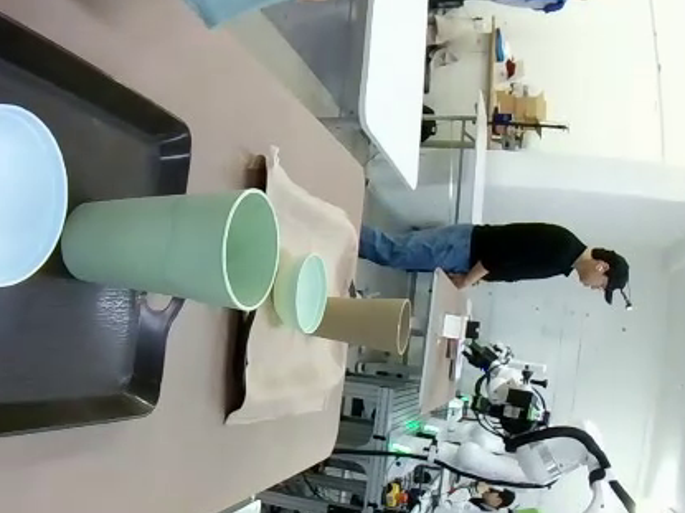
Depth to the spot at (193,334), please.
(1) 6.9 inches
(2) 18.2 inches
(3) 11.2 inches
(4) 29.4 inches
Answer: 4
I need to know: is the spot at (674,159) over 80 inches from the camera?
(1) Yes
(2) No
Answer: 1
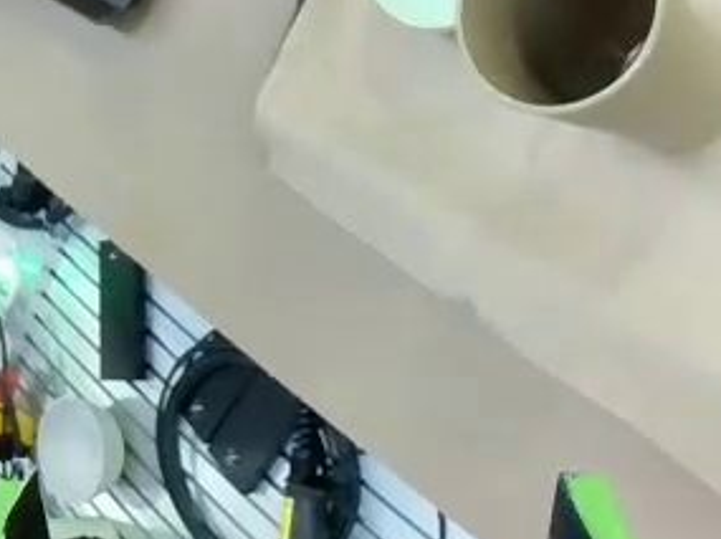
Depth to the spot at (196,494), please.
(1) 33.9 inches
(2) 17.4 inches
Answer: 1
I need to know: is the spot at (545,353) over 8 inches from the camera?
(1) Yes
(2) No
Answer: 1
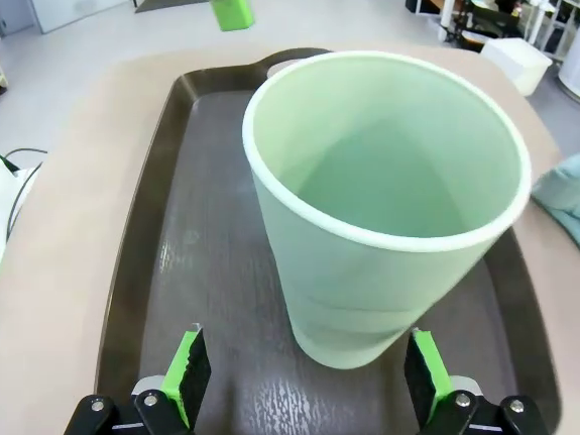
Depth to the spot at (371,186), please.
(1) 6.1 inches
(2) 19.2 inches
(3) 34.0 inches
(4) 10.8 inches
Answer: 1
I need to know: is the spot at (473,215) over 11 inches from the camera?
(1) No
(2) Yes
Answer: 1
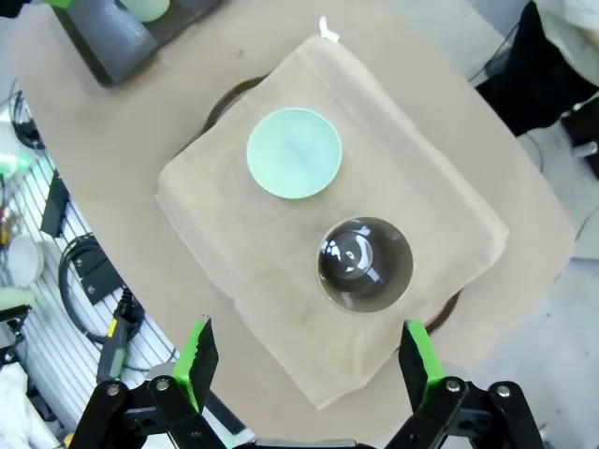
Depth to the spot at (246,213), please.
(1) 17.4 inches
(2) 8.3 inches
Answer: 1
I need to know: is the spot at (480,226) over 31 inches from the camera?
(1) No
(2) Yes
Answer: 1
